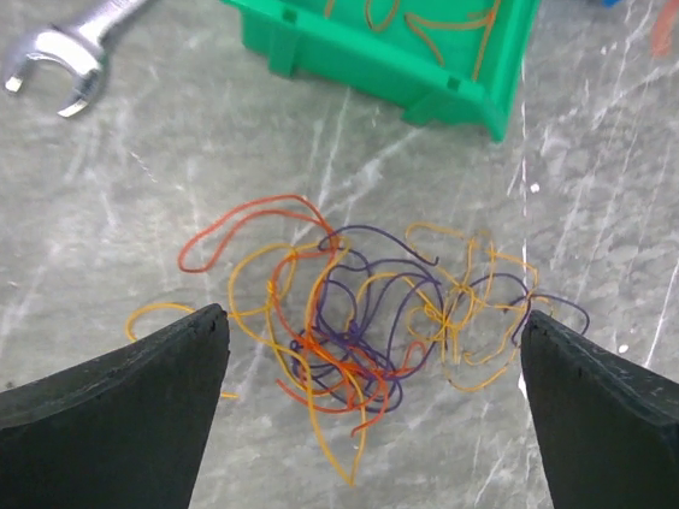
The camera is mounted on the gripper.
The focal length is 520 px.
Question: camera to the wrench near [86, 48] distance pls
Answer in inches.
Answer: 12

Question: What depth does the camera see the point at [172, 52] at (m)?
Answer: 0.32

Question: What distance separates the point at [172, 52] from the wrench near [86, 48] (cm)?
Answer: 5

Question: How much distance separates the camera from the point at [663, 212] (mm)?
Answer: 381

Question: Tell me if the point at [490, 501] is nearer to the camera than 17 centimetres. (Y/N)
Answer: N

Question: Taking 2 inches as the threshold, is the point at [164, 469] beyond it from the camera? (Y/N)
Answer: Y

